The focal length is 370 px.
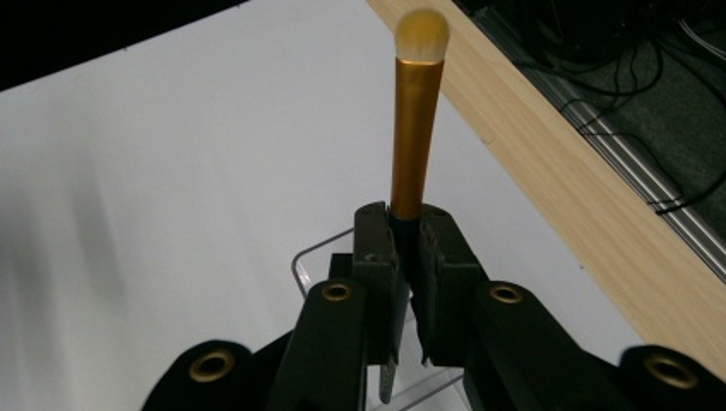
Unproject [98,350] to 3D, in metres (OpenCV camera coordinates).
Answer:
(-0.189, 0.103, 0.264)

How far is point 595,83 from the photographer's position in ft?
4.452

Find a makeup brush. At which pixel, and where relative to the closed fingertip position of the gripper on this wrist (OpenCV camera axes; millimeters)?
(416,129), offset (3, -23, -34)

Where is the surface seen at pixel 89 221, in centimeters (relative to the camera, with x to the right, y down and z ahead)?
(-22.6, 1.3, 30.5)

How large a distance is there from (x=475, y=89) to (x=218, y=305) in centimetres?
31.0

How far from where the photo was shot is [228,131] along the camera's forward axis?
0.338 metres

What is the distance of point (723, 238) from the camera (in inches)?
43.64

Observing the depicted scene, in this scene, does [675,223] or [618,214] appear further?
[675,223]

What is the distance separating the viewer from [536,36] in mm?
1383

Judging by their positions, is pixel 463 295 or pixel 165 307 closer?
pixel 463 295

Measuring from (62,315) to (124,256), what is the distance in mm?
57

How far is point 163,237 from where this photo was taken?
298 millimetres

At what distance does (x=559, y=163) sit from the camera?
1.128 ft

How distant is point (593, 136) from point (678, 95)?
38.9cm

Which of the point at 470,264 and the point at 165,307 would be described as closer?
the point at 470,264

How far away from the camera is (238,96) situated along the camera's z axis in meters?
0.353

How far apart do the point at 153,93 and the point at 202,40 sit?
77 mm

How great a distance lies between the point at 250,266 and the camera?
0.937ft
